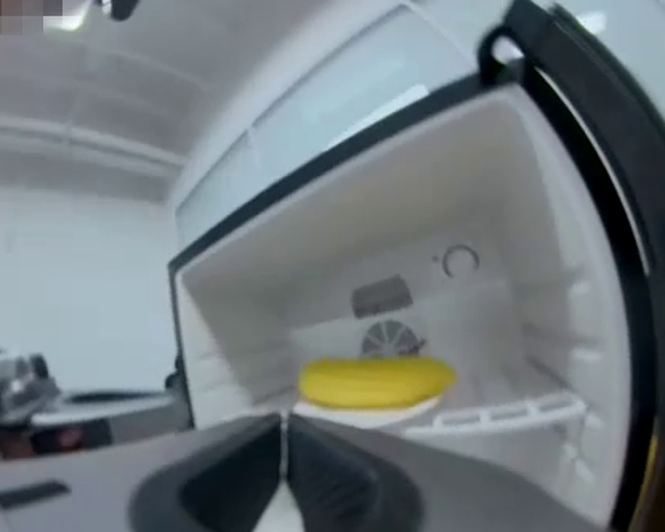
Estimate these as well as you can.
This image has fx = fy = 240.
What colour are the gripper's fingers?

The gripper's fingers are black.

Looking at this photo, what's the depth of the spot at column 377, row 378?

20.0cm

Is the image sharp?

No, the image is rather soft and blurry.

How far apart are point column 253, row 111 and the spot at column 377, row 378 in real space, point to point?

161.0cm

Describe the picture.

A gripper with dark fingers faces an open, white-lined fridge or freezer compartment where a long yellow object rests on something white by a shelf.

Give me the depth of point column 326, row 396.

20.3cm

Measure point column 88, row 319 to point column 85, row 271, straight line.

37.1cm

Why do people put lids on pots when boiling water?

A lid traps heat, so the water boils faster.

